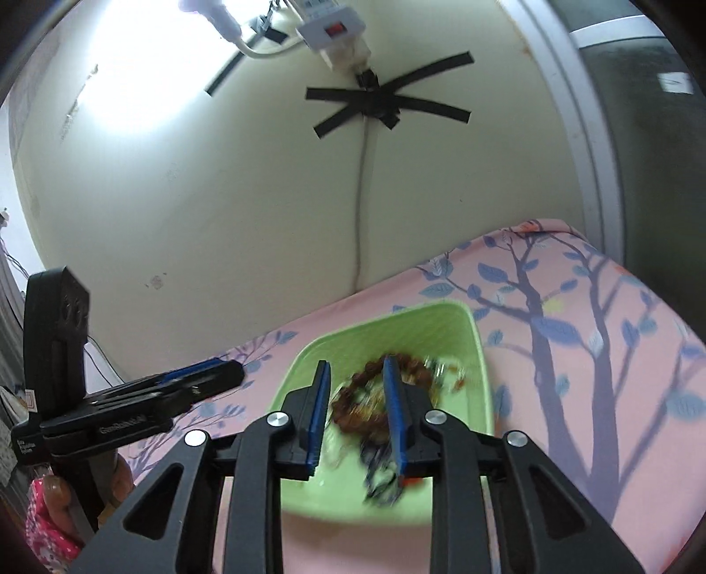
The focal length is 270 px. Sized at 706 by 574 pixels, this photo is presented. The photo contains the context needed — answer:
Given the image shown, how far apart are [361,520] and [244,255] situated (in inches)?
15.05

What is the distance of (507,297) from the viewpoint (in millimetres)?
257

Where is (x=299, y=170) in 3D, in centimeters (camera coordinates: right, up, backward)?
(-7.2, 17.1, -32.3)

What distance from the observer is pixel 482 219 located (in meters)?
0.335

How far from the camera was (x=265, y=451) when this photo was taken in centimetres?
6.3

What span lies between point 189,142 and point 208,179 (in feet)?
0.233

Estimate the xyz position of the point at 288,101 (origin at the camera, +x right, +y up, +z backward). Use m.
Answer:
(-0.085, 0.255, -0.270)

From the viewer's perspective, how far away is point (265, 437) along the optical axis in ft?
0.224

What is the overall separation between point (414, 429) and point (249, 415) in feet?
0.986

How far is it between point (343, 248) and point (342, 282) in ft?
0.183

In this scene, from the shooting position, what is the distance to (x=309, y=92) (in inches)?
10.31

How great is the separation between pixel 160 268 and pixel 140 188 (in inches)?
6.27

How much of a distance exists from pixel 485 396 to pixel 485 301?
17.2 cm

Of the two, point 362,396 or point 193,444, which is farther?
point 362,396

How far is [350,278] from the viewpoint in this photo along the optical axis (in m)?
0.406

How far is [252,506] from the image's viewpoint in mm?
45

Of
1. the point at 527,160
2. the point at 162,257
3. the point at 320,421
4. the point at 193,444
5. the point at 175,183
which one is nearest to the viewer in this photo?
the point at 193,444

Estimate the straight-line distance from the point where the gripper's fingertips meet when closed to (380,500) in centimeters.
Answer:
10.4

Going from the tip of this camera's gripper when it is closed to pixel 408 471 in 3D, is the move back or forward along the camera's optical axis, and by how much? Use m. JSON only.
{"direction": "back", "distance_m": 0.064}

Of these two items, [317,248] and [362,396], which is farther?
[317,248]

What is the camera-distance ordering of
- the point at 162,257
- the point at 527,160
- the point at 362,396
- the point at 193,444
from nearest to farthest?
the point at 193,444 < the point at 362,396 < the point at 527,160 < the point at 162,257

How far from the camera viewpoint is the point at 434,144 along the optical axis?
0.951ft

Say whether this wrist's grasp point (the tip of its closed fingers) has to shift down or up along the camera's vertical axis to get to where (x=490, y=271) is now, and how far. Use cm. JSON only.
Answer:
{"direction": "up", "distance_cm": 7.4}

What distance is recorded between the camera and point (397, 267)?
38.9cm

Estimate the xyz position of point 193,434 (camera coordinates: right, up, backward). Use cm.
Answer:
(-4.9, -4.1, -6.4)

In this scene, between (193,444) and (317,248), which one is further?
(317,248)

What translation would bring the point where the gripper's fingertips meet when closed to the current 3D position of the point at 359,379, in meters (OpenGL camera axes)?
(0.004, -0.037, -0.116)
